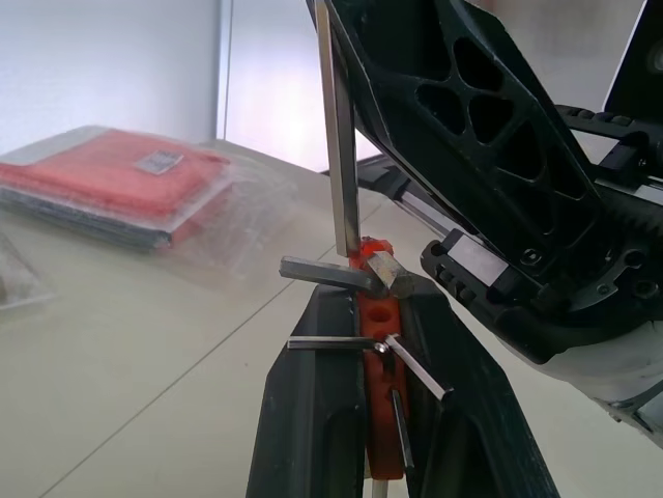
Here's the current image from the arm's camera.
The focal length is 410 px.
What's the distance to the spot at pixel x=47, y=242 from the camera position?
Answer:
437 mm
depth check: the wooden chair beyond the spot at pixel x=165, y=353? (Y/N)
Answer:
not in this picture
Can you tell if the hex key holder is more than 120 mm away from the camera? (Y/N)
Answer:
N
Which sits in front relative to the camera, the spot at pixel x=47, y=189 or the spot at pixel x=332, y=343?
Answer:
the spot at pixel x=332, y=343
